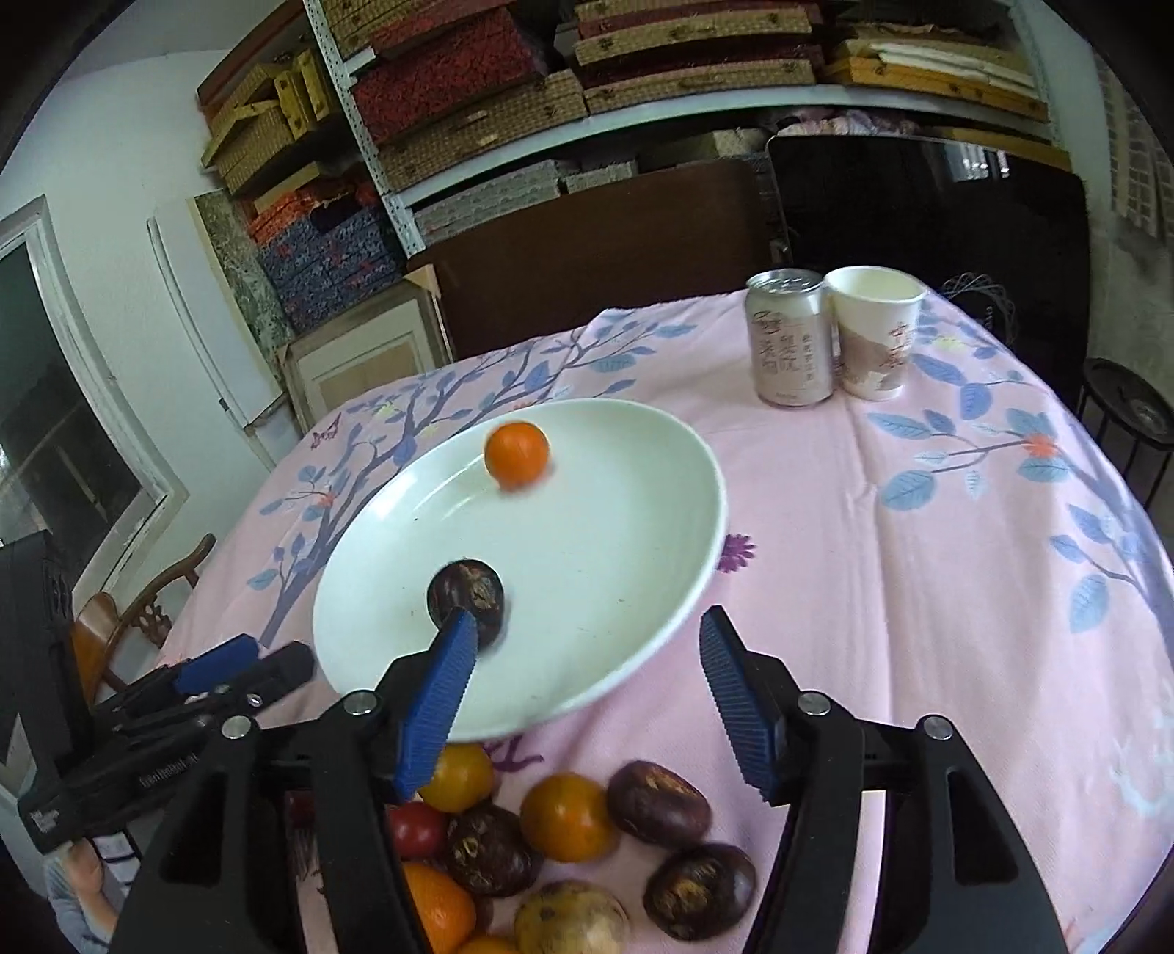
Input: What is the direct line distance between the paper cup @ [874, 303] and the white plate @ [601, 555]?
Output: 235 mm
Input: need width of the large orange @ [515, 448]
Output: 46 mm
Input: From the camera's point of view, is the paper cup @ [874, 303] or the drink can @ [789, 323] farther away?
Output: the drink can
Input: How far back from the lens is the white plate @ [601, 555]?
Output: 255 mm
